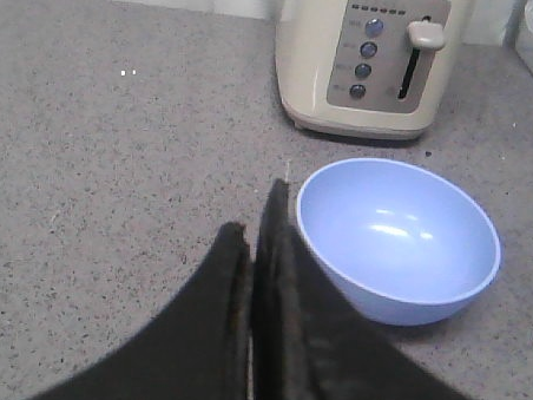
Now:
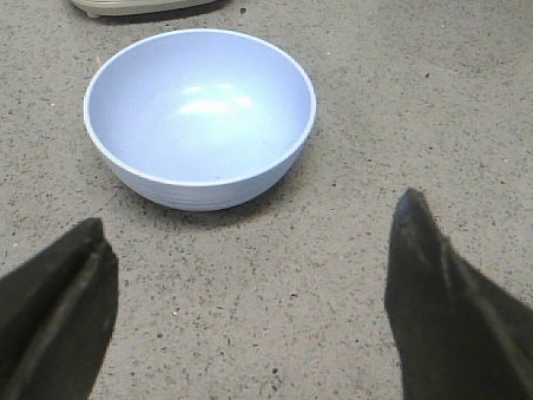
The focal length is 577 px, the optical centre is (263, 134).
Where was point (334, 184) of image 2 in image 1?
[496, 337]
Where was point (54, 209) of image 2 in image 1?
hidden
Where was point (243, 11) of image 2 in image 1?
[428, 154]
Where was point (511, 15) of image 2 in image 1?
out of view
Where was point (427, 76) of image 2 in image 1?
out of view
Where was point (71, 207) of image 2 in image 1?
hidden
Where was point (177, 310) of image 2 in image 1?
out of view
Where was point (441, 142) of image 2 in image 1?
out of view
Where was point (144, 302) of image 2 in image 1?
hidden
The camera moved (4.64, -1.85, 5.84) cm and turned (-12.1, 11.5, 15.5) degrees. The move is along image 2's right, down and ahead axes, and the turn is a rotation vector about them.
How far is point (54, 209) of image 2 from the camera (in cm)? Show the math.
In image 1: hidden, so can't triangulate
Depth by eye ~ 34.5 cm
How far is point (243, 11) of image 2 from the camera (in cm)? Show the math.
In image 1: (428, 154)
Lens distortion: small
With the camera's turn undone = (428, 154) rotated by (12.1, -11.5, -15.5) degrees = (294, 5)
Shift in x = 294 - 243 = 51 px
Pixels from centre = 294 - 263 = 31 px
Depth = (focal length * move right - pixels from centre * move ahead) / shift = (577 * 4.64 - 31 * 5.84) / 51 = (2677.28 - 181.04) / 51 = 2496.24 / 51 = 48.9 cm
